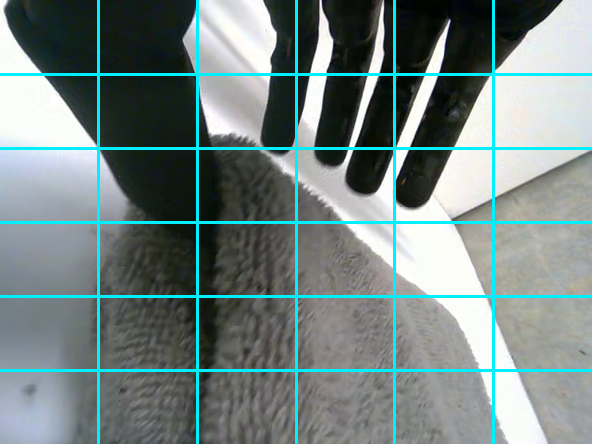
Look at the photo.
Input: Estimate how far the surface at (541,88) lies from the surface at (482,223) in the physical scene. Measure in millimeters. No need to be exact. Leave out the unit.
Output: 298
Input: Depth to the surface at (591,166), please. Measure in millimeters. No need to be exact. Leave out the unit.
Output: 716
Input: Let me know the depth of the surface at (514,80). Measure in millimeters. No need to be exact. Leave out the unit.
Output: 628
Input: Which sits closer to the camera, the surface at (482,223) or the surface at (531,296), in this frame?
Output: surface at (531,296)
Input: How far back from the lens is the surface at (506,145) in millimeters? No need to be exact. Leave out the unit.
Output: 717
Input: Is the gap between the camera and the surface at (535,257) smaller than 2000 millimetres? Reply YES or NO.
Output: YES.
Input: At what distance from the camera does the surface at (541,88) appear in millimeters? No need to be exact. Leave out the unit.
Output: 637
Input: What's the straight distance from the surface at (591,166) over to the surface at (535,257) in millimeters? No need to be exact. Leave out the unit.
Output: 219
